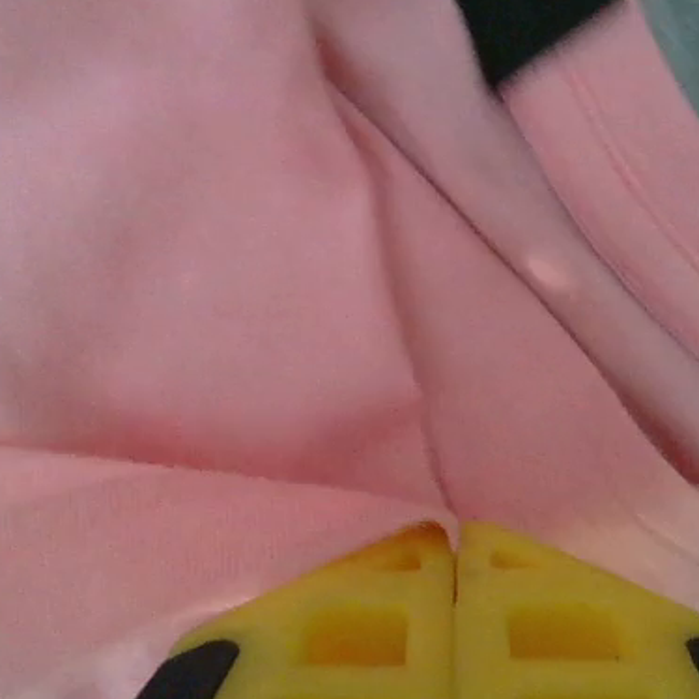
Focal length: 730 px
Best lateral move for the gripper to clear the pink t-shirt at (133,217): right.
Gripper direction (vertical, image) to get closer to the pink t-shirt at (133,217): up.
